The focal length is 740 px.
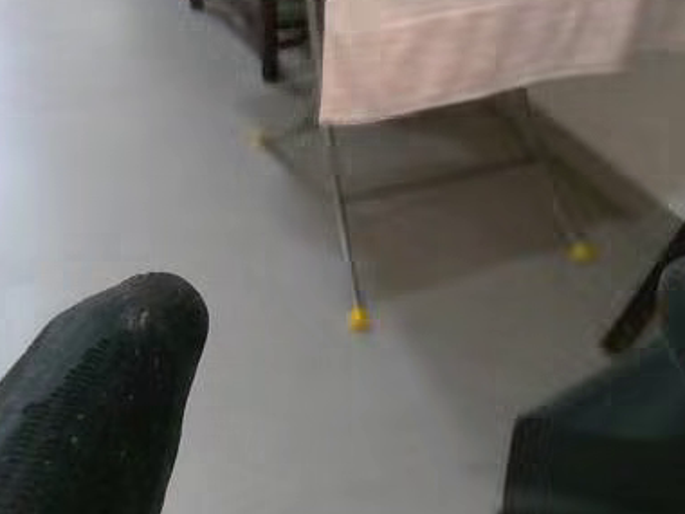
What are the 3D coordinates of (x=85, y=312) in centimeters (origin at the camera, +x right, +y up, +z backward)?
(-3.0, -0.6, -8.8)

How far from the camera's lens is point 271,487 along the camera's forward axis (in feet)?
2.942

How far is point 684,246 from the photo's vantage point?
85.9cm

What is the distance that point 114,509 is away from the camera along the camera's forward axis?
0.074m

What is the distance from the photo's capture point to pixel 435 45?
70.6 cm

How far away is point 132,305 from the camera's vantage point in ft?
0.290

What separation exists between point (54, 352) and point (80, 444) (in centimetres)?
1.4

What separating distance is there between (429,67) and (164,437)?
0.675 m

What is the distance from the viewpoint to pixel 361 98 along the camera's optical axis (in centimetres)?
71.7

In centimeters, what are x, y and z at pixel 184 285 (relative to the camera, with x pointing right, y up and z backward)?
(-2.2, -0.4, -10.7)

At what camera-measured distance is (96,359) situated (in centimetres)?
7.7

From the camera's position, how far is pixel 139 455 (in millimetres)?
80

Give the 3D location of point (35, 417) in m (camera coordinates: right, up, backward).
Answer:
(-0.028, -0.014, -0.069)

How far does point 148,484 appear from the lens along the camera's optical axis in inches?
3.27
